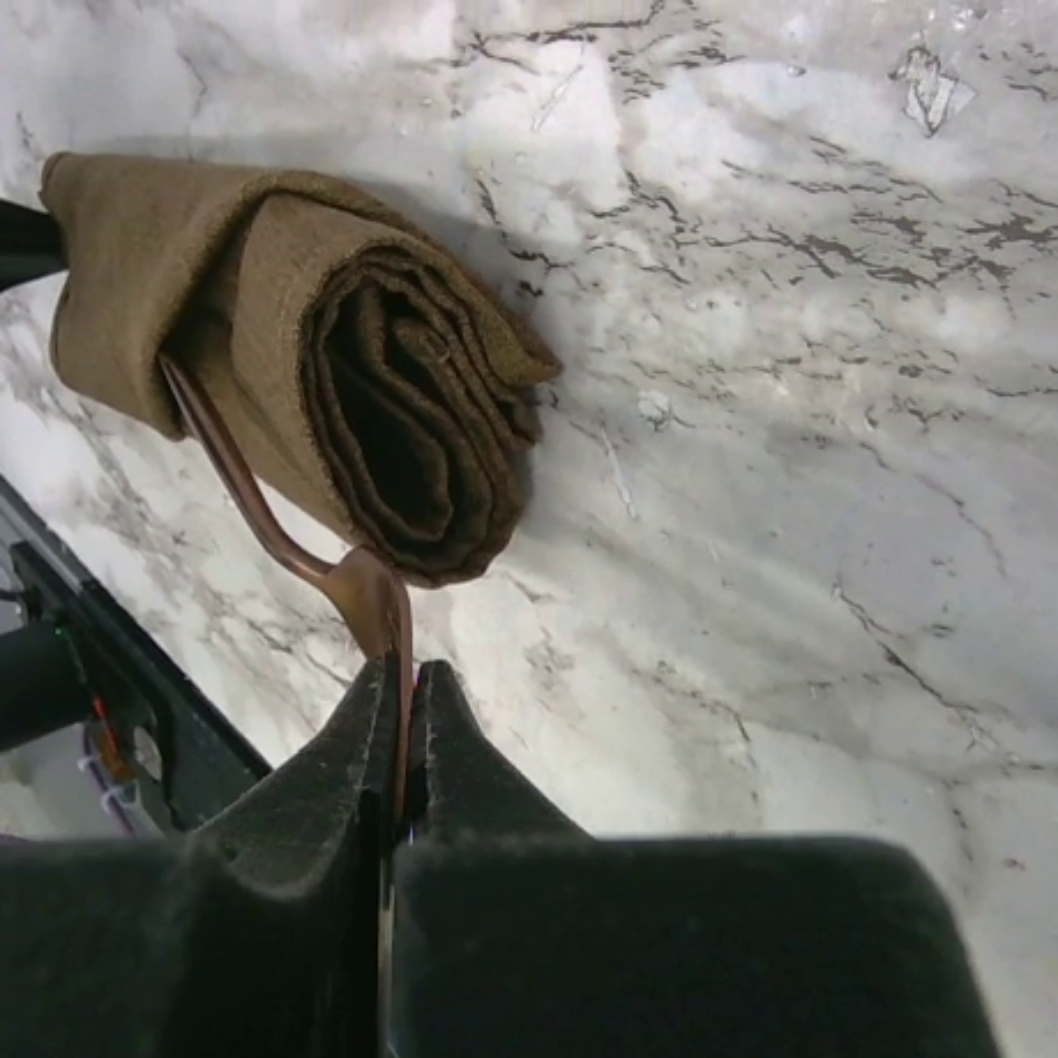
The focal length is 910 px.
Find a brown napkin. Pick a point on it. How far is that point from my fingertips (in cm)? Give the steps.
Where the fingertips would meet: at (418, 678), depth ≈ 14.9 cm
Brown napkin: at (367, 369), depth ≈ 19.4 cm
Ahead = object depth - fingertip depth = 19.4 - 14.9 = 4.5 cm
Right of the fingertips ≈ -1.3 cm
Down from the fingertips ≈ -6.0 cm
Total distance = sqrt(ahead^2 + right^2 + down^2) = sqrt(4.5^2 + (-1.3)^2 + (-6.0)^2) = 7.6 cm
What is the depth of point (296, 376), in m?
0.184
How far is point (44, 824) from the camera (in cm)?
73.7
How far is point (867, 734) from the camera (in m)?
0.164
